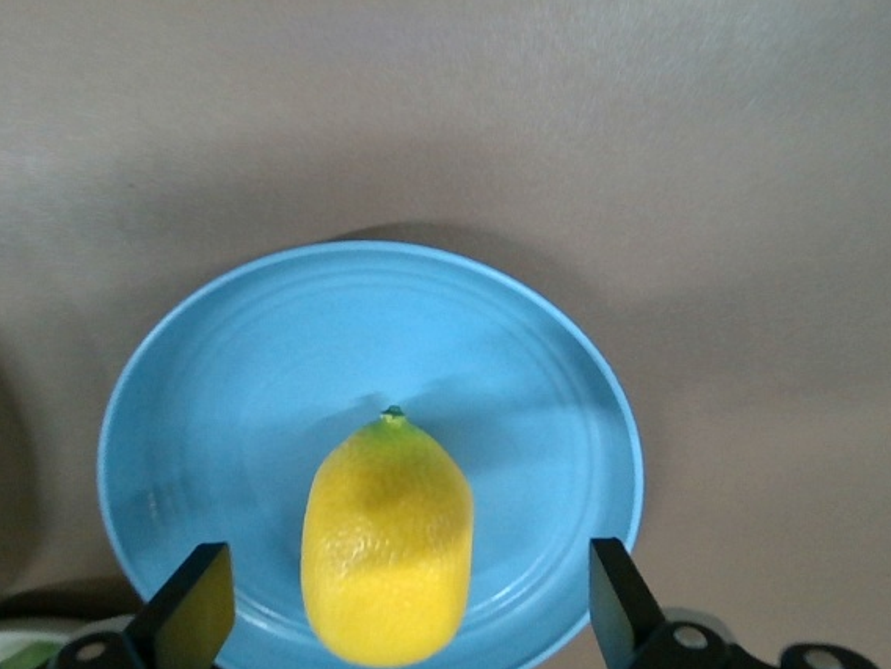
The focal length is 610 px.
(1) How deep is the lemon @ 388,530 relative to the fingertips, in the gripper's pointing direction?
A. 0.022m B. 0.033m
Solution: A. 0.022m
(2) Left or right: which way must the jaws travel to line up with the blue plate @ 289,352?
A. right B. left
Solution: B. left
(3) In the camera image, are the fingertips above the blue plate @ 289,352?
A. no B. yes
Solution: A. no
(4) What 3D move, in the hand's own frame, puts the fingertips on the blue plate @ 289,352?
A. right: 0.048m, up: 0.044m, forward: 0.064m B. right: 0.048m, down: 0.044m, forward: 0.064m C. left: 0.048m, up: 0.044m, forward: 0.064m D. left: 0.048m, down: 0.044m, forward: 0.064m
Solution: C. left: 0.048m, up: 0.044m, forward: 0.064m
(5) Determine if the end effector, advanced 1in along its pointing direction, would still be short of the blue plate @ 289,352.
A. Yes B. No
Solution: A. Yes
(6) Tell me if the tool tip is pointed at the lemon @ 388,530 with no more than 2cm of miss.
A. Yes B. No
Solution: A. Yes
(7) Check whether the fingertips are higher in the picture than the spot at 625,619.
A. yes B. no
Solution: A. yes
